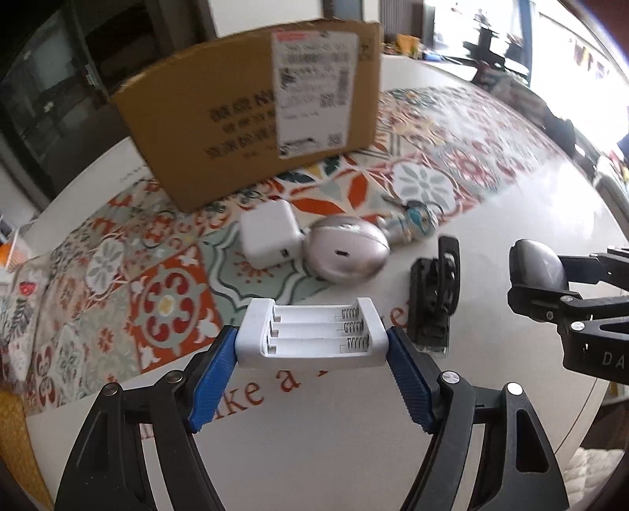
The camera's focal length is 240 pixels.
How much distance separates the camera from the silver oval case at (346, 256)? Maybe 159 mm.
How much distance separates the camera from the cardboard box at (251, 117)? Maybe 170 mm.
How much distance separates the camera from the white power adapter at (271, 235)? Maybe 172 mm.
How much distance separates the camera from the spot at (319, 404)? Maybe 141 mm.
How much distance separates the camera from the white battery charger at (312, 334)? Maybe 122 mm.
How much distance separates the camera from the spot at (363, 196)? Maybe 220 mm.
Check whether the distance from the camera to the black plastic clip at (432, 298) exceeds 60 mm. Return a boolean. true
